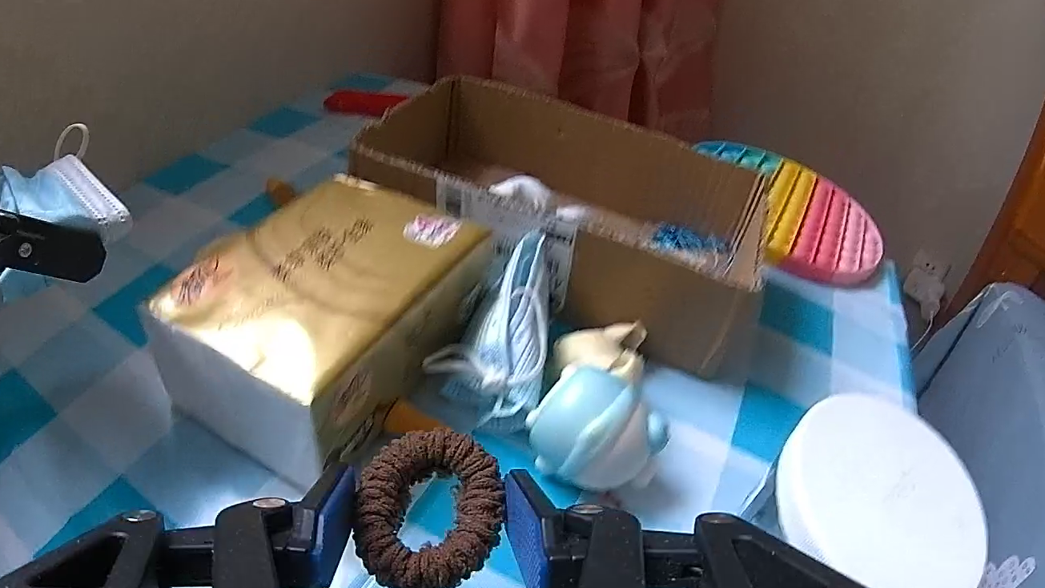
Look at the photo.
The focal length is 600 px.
Question: Looking at the cardboard box at x=297, y=325, how wide is it? Answer in a sentence.
Answer: To fit around the cardboard box at x=297, y=325, the fingers should spread 13.9 cm.

Question: Give the 3D distance separating the pale blue plush toy at x=595, y=434 and the brown hair scrunchie at x=381, y=499. Answer in a sentence.
Answer: The straight-line distance between the pale blue plush toy at x=595, y=434 and the brown hair scrunchie at x=381, y=499 is 9.8 cm.

Question: Need the closer of the brown hair scrunchie and the pale blue plush toy at x=595, y=434 to the camera. Answer in a sentence.
Answer: Of the two, the brown hair scrunchie and the pale blue plush toy at x=595, y=434, the one nearest the camera is the brown hair scrunchie.

